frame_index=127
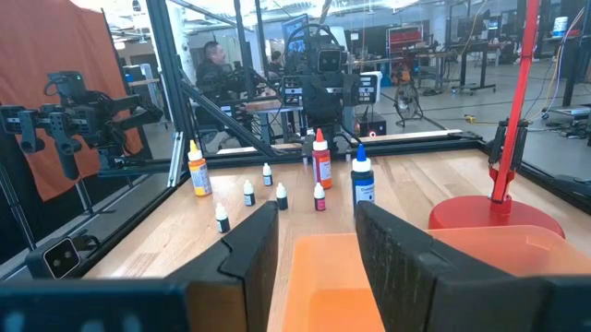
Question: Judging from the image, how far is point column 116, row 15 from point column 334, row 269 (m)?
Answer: about 3.65 meters

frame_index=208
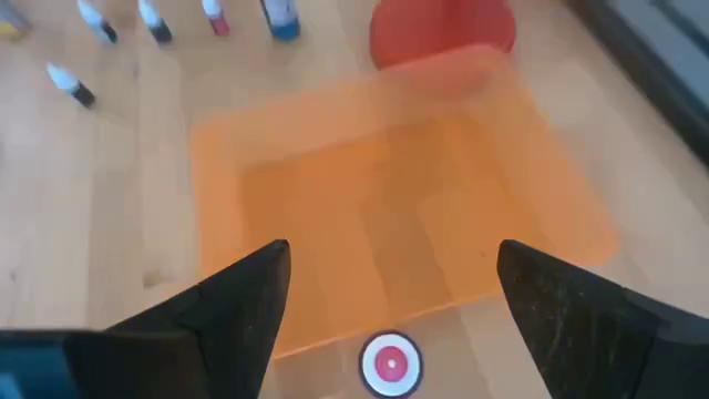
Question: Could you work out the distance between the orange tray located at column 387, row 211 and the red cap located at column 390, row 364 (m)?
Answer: about 0.12 meters

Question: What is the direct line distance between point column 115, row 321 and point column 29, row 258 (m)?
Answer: about 0.10 meters

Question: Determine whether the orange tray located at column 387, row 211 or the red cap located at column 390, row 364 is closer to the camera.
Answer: the red cap

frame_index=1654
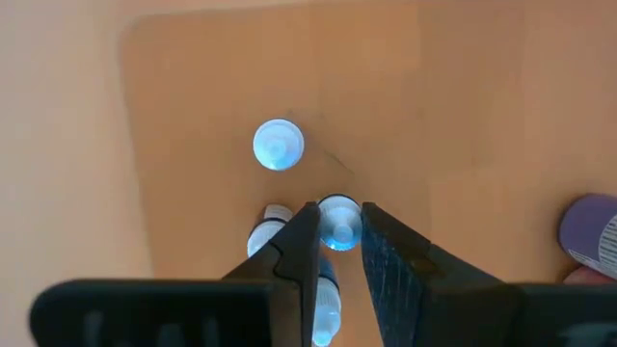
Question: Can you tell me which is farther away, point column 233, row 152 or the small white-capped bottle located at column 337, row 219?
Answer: point column 233, row 152

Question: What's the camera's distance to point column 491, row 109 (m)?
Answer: about 0.15 meters

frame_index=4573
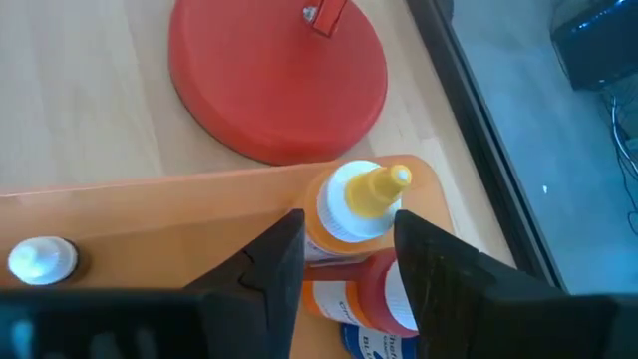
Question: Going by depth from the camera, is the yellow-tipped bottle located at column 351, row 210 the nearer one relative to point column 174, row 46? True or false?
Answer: true

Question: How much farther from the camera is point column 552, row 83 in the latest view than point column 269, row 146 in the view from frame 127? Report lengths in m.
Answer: 1.10 meters

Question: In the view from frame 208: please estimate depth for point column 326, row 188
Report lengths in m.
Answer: about 0.31 meters

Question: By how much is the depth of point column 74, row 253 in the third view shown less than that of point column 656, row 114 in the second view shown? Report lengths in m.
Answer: 0.18 meters

